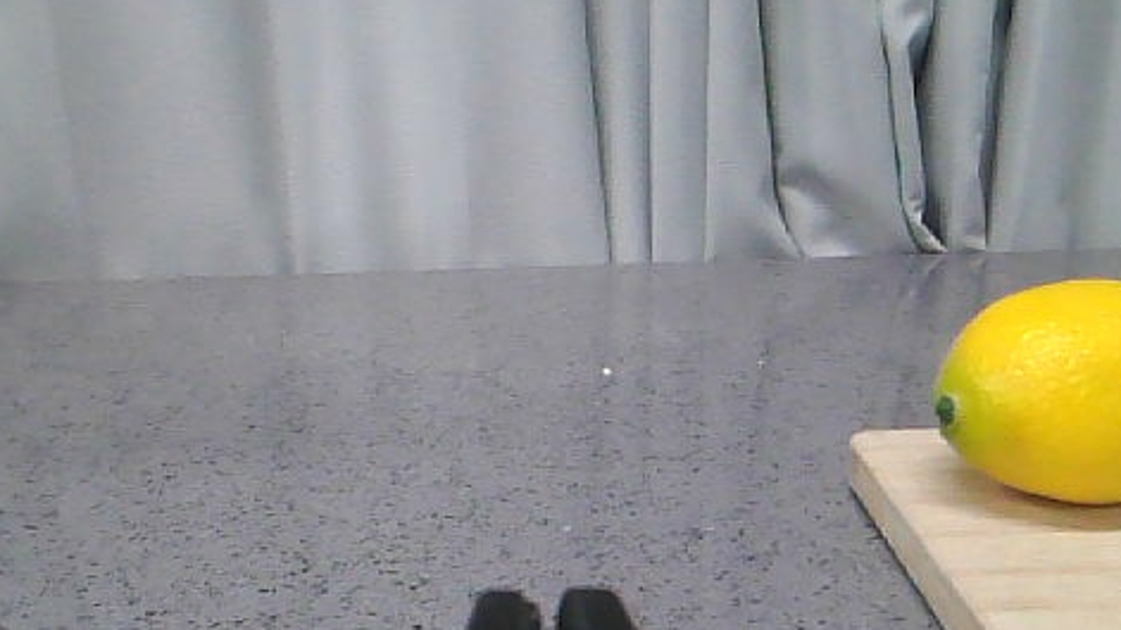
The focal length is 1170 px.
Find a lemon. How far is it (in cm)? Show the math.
Position in the image: (1084, 388)
Edge pixels: (1085, 279), (1085, 502)
Apparent size = 502 − 279 = 223 px
Real size ≈ 6.4 cm
Depth = focal length × real size / apparent size = 1170 × 6.4 / 223 = 33.6 cm
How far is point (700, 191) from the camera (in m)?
0.714
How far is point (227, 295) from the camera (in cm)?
66.9
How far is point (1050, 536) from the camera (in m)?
0.325
